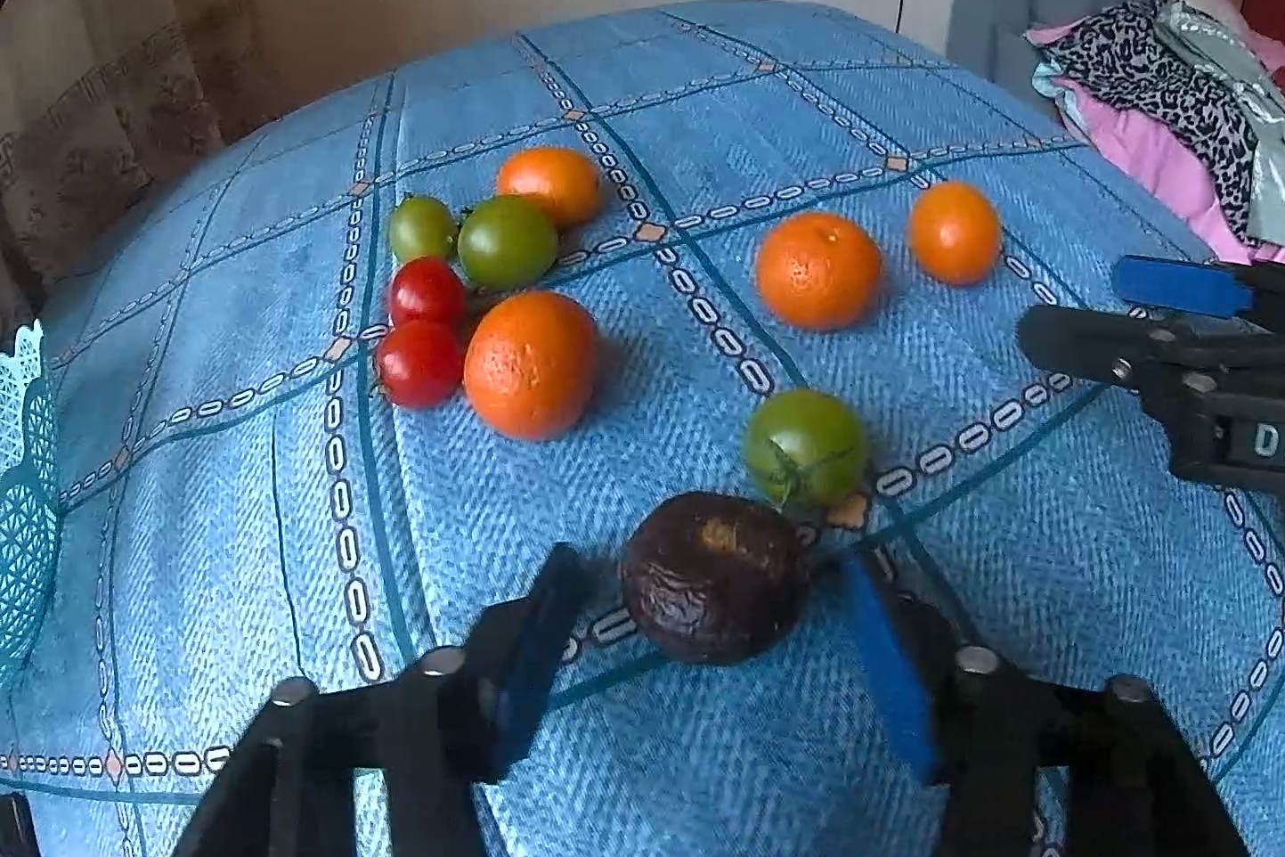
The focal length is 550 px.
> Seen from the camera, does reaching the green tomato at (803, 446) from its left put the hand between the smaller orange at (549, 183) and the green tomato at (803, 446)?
Yes.
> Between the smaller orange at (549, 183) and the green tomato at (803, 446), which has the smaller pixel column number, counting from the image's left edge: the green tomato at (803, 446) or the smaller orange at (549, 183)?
The smaller orange.
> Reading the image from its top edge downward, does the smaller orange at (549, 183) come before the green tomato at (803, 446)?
Yes.
